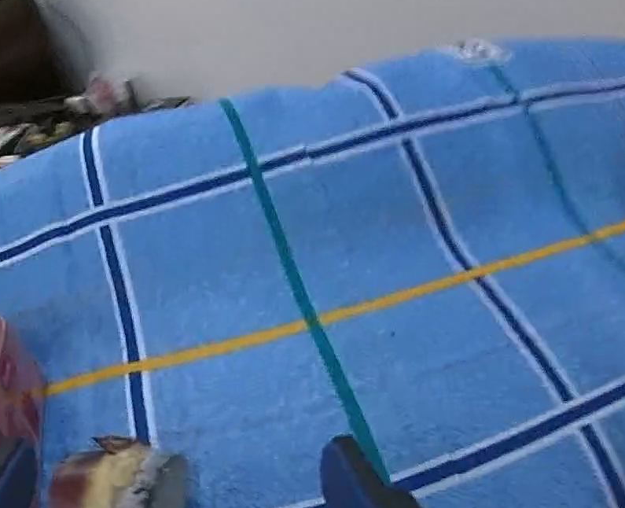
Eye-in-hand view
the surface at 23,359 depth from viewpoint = 0.178 m.
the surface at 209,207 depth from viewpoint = 0.223 m.
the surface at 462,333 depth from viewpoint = 0.187 m.
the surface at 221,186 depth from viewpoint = 0.226 m.
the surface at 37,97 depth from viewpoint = 1.511 m.
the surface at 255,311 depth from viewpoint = 0.207 m.
